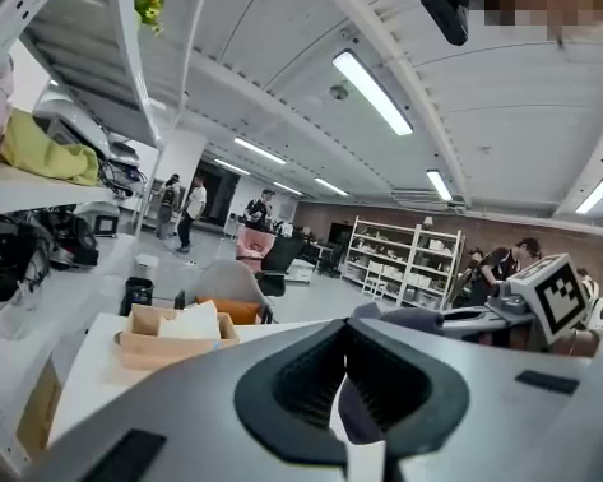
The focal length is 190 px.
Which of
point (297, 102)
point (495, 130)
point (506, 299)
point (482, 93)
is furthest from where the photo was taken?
point (297, 102)

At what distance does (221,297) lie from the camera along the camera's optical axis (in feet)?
3.795

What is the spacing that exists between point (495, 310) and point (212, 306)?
20.80 inches

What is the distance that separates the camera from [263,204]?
3.816 m

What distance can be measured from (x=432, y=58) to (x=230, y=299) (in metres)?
2.555

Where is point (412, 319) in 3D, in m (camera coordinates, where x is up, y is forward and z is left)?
(-0.084, 0.171, -0.111)

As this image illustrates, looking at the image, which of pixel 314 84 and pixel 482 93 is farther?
pixel 314 84

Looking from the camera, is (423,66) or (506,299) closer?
(506,299)

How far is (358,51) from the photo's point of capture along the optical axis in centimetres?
133.3

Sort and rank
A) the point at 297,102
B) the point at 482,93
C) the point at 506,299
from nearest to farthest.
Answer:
the point at 506,299, the point at 482,93, the point at 297,102

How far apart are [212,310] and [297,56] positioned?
8.315ft

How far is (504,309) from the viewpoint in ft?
0.433

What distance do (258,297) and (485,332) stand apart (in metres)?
1.179

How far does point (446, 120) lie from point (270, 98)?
8.259ft

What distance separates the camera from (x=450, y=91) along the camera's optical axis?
4.200ft

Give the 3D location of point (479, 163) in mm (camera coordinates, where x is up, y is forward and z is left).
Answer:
(1214, 2106, -2782)

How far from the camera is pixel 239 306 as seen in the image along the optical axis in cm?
113.8

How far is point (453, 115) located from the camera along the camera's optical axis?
156.7 centimetres

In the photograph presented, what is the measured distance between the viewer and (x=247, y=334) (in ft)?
1.806

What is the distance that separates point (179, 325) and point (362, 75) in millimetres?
2006

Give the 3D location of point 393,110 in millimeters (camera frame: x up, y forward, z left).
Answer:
(1345, 1566, -894)

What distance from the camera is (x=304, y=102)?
249.2 centimetres
